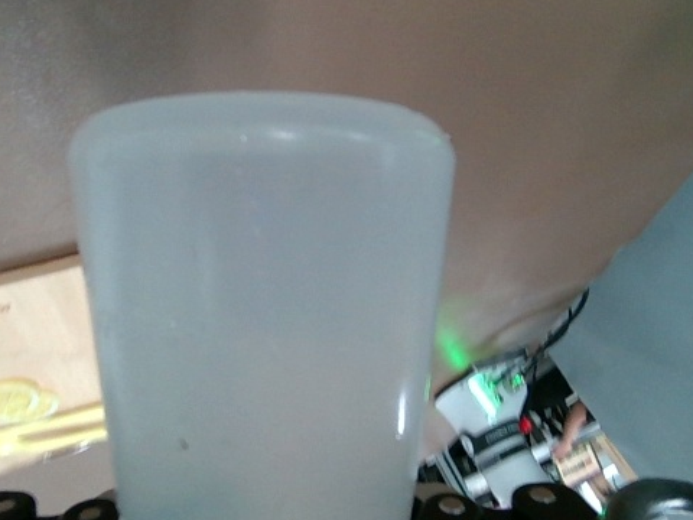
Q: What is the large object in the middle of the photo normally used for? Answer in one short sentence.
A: It looks like a plastic cup or container, which is normally used for holding things such as drinks.
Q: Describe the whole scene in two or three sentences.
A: A large, cloudy white plastic container fills the middle of the view, in front of a plain brownish surface. At the lower right there is some white and black equipment with a green light, along with part of a person's arm. At the lower left are some yellow items by a pale wood-coloured surface.
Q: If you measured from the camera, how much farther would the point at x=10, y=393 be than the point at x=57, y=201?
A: 13.2 cm.
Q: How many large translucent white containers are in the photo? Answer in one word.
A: One
